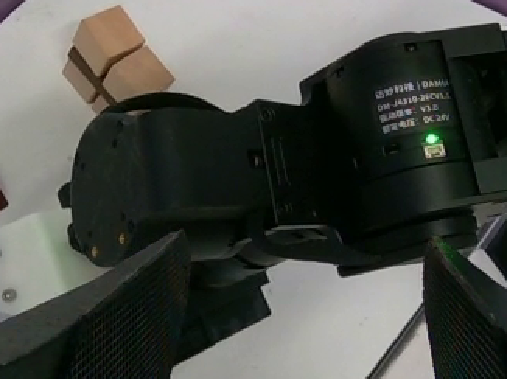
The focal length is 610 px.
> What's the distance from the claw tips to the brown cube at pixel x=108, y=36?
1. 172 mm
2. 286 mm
2. 286 mm
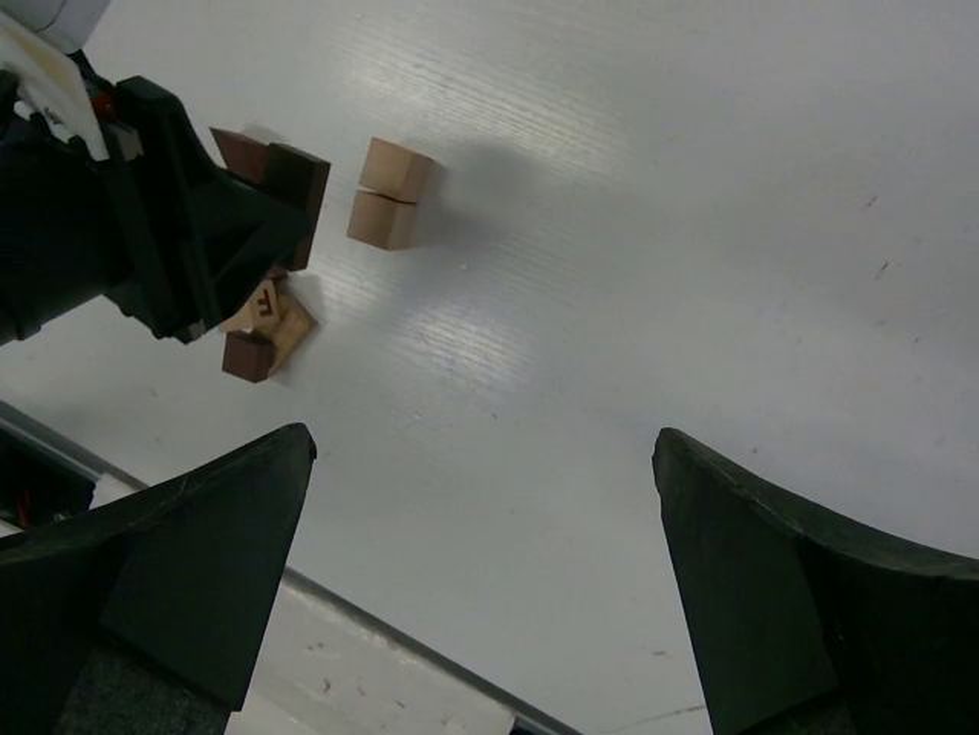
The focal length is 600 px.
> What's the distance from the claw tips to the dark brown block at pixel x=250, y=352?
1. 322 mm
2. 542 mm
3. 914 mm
1. 322 mm
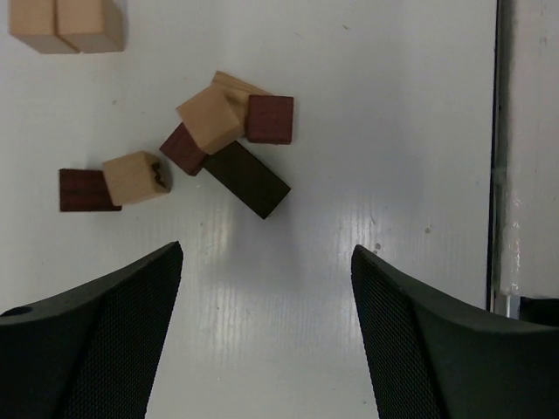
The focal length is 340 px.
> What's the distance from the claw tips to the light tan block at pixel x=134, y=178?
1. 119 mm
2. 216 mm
1. 119 mm
